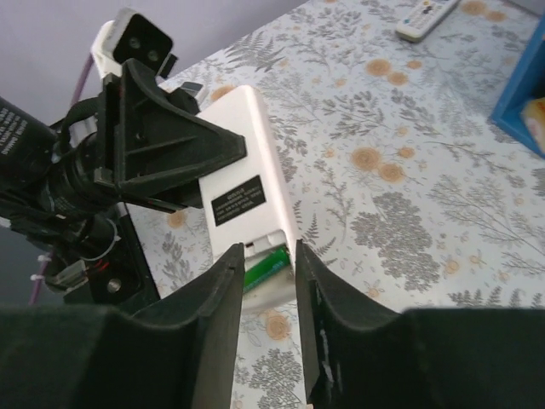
the green battery separation from fingertips: 0.02 m
the black label located at (247, 196) distance from fingertips: 0.05 m
